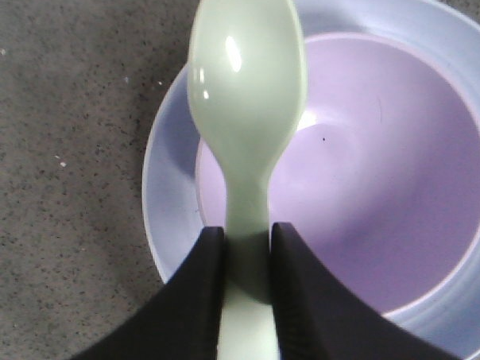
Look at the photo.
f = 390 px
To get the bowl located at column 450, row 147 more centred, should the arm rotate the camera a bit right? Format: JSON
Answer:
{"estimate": "yes"}
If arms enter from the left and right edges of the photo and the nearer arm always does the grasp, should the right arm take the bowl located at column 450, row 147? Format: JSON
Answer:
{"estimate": "yes"}
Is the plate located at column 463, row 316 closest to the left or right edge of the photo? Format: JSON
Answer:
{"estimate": "right"}
